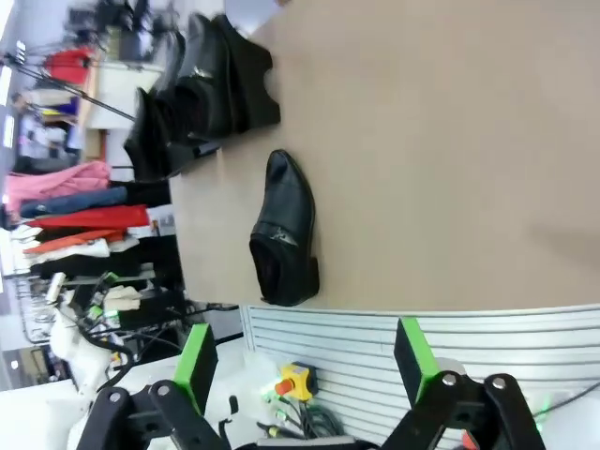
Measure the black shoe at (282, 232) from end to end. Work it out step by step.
Real span ≈ 26.9 cm
Opposite edges: (278, 150), (286, 305)
Span in pixels = √((286 − 278)² + (305 − 150)²) = 155 px
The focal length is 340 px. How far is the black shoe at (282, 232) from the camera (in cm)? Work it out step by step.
Depth = focal length × real span ÷ span in pixels = 340 × 26.9 ÷ 155 = 59.0 cm
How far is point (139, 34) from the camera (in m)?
3.182
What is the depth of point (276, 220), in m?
0.556
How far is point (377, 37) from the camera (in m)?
0.451
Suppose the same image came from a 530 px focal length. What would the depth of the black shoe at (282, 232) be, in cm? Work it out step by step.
Depth = focal length × real span ÷ span in pixels = 530 × 26.9 ÷ 155 = 92.0 cm
